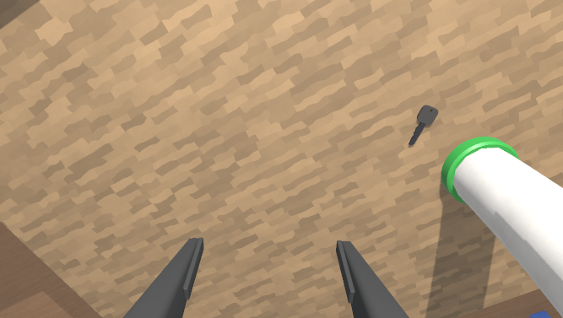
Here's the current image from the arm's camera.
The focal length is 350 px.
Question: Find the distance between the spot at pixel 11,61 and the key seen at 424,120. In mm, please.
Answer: 487

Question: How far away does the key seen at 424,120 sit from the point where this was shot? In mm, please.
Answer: 437

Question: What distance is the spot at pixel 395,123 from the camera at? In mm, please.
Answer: 442

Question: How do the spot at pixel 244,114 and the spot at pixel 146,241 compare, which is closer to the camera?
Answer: spot at pixel 244,114

